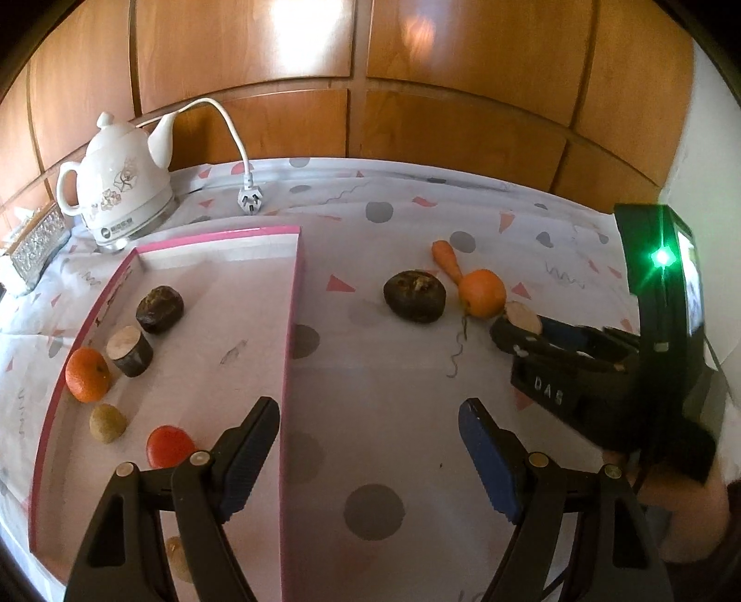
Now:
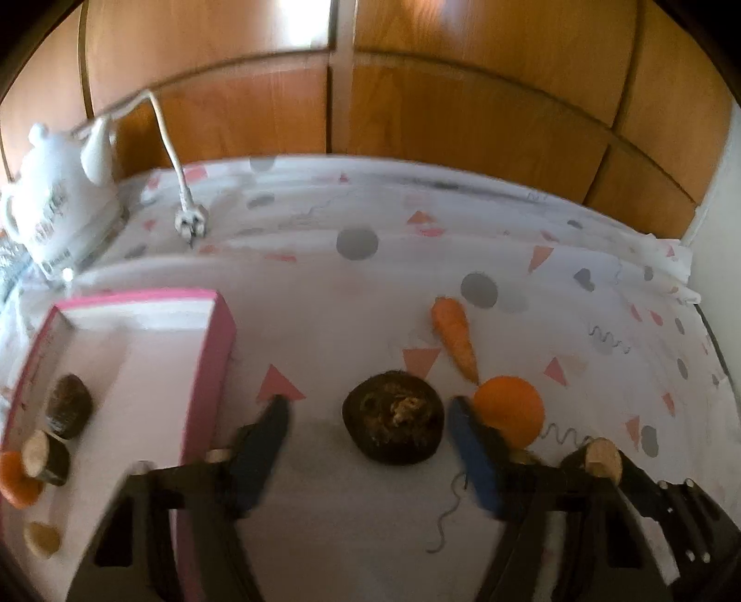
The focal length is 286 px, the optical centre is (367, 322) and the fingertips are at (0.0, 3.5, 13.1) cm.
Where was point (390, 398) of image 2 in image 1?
[412, 278]
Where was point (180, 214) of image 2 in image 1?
[242, 192]
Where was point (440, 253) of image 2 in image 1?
[435, 217]
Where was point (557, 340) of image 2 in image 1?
[521, 273]
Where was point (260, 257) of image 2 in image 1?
[316, 217]
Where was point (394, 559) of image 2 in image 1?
[426, 378]
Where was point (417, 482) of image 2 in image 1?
[434, 333]
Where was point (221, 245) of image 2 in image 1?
[281, 211]
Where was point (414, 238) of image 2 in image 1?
[417, 207]
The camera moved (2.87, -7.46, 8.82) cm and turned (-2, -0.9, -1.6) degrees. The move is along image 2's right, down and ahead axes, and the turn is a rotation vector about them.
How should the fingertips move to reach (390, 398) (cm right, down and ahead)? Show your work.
Same point in image 1: (412, 278)
Lens distortion: small
With the camera's turn undone = (412, 278) rotated by (2, 0.9, 1.6) degrees = (418, 269)
Disparity in y = 269 − 398 = -129 px
Pixels from centre = 269 − 322 = -53 px
Depth = (focal length × move down − pixels from centre × move ahead) / disparity = (286 × (-7.46) − (-53) × 8.82) / (-129) = (-2133.56 − (-467.46)) / (-129) = -1666.1 / (-129) = 12.9 cm
Right of the camera = (x − centre x) × depth / focal length = (390 − 367) × 12.9 / 286 = 1.0 cm
Down from the camera = (y − centre y) × depth / focal length = (398 − 322) × 12.9 / 286 = 3.4 cm
Offset = (right, down, depth) − fingertips = (1.0, 3.4, 12.9) − (0.0, 3.5, 13.1) = (1.0, -0.1, -0.2) cm
Between the fingers? yes
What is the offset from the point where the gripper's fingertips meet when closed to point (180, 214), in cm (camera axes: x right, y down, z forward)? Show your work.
Same point in image 1: (242, 192)
Lens distortion: too large to triangulate
Depth by eye ≈ 20.6 cm
Right of the camera ≈ -17.1 cm
Down from the camera ≈ -9.9 cm
Offset = (right, down, depth) − fingertips = (-17.1, -9.9, 20.6) − (0.0, 3.5, 13.1) = (-17.1, -13.4, 7.5) cm
Between the fingers? no
